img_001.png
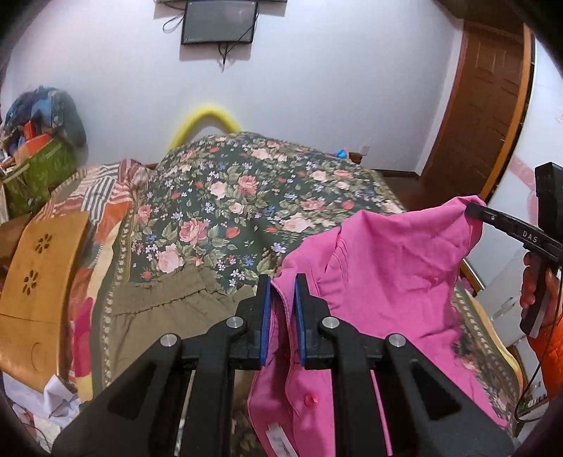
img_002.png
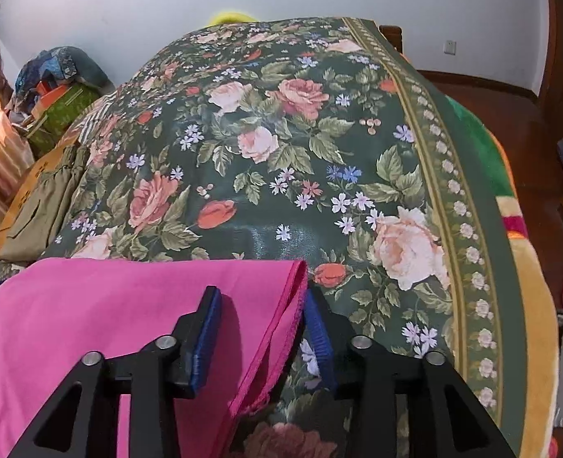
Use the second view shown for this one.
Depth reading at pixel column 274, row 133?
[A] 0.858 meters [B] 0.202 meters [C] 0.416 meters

B

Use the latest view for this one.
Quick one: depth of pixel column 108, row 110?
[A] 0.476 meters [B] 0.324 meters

A

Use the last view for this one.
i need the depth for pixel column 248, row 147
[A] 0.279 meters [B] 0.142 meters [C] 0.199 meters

C

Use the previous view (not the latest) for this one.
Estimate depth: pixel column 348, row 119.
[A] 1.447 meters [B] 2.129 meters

A

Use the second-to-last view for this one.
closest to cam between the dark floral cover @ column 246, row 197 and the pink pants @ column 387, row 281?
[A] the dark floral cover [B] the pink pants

B

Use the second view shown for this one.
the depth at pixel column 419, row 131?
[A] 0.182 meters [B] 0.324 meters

A

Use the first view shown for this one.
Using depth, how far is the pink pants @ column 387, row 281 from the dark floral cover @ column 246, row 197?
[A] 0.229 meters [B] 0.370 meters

B

